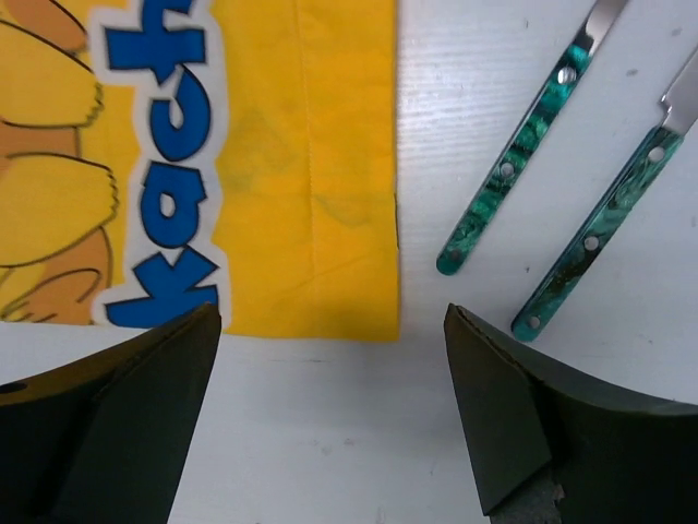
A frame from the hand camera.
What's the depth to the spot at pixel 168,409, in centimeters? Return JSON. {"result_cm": 10.8}
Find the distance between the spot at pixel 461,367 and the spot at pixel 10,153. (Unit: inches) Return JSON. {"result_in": 11.1}
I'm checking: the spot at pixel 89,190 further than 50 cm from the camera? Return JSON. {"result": false}
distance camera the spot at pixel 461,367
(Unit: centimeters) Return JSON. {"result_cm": 13.0}
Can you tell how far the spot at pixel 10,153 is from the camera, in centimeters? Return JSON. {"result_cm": 24.9}
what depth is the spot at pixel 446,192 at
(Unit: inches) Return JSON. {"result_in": 8.3}
